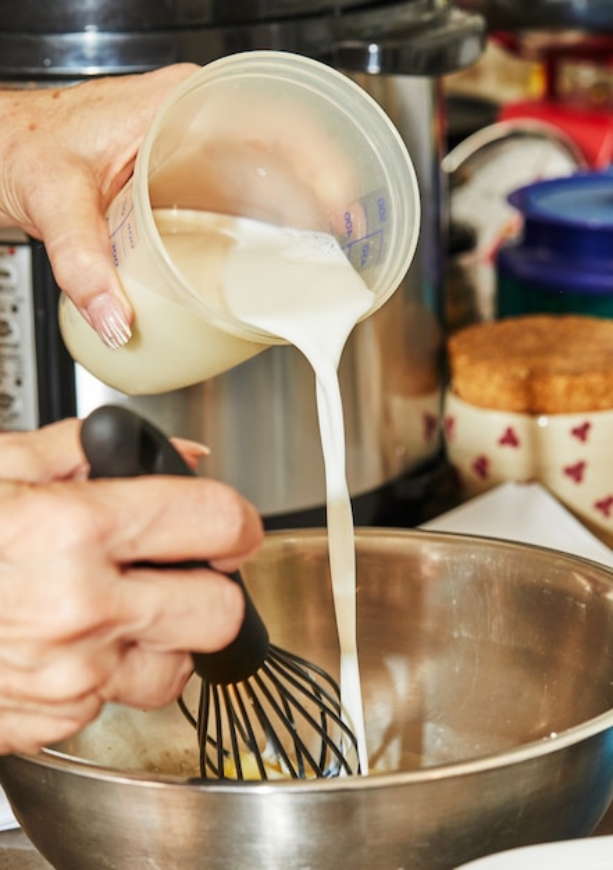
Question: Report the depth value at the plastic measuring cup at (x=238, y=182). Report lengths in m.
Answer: I'd estimate 0.989 metres.

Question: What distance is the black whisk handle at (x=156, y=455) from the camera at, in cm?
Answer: It's roughly 82.4 centimetres from the lens.

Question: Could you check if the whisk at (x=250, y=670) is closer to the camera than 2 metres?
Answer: Yes.

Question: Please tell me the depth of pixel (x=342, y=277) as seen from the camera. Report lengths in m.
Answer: 0.954 metres or so.

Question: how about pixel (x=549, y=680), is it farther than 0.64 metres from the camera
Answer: Yes.

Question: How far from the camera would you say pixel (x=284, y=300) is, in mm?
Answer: Estimated at 942 millimetres.

